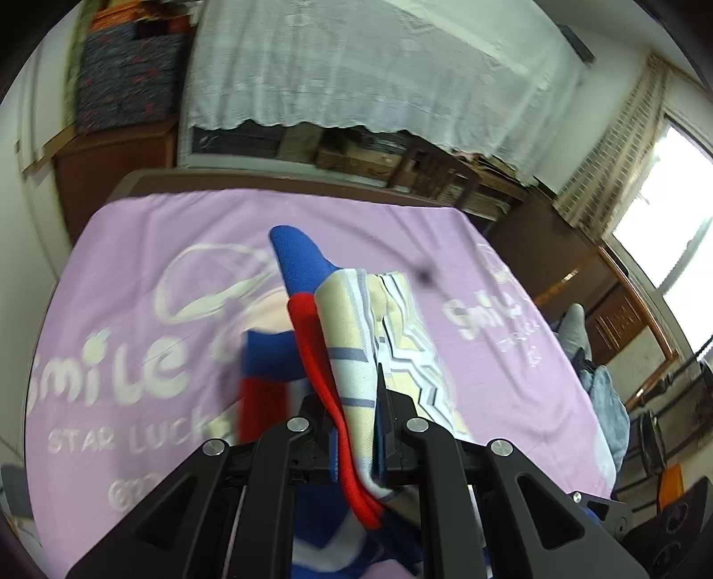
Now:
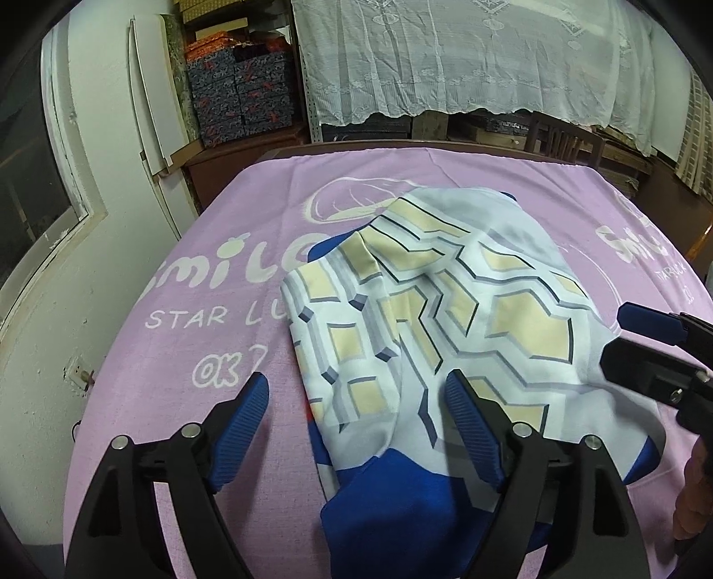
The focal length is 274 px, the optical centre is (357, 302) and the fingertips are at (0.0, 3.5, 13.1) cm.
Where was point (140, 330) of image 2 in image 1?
[47, 455]
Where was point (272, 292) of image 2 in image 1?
[145, 416]
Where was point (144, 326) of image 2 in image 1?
[48, 451]
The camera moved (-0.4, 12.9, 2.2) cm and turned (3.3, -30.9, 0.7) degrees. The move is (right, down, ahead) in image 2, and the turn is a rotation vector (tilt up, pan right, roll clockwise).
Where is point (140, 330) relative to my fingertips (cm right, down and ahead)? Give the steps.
In image 1: (47, 455)
Lens distortion: too large to triangulate
Depth ≈ 19.9 cm
Right of the camera ≈ -20.7 cm
Down from the camera ≈ 2.6 cm
Offset = (right, down, depth) - fingertips = (-20.7, 2.6, 19.9) - (0.0, 3.5, 13.1) = (-20.7, -0.9, 6.8) cm
Between the fingers? no
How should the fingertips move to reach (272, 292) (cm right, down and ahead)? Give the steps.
In image 1: (145, 416)
Lens distortion: too large to triangulate
Depth ≈ 22.9 cm
Right of the camera ≈ -7.4 cm
Down from the camera ≈ -0.9 cm
Offset = (right, down, depth) - fingertips = (-7.4, -0.9, 22.9) - (0.0, 3.5, 13.1) = (-7.4, -4.4, 9.8) cm
Between the fingers? no
